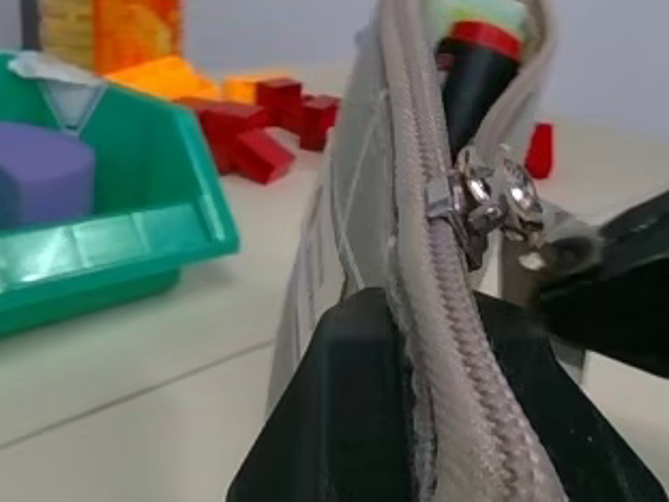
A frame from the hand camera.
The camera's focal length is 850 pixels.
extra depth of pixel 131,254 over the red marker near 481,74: 7.5 inches
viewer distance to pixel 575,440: 2.5 inches
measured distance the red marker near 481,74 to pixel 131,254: 8.4 inches
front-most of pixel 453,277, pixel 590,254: Pixel 453,277
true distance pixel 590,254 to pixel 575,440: 1.5 inches
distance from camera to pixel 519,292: 3.8 inches
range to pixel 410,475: 2.5 inches
